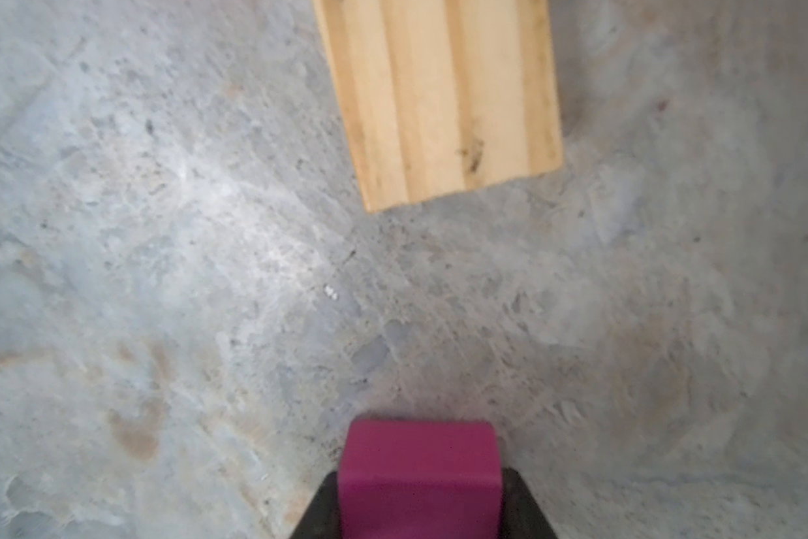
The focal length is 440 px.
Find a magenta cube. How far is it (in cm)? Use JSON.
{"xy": [419, 472], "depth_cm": 8.1}
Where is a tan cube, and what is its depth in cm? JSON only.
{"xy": [432, 12], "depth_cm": 5.7}
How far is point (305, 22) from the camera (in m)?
0.069
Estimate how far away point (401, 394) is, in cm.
9.0
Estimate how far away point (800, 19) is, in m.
0.067
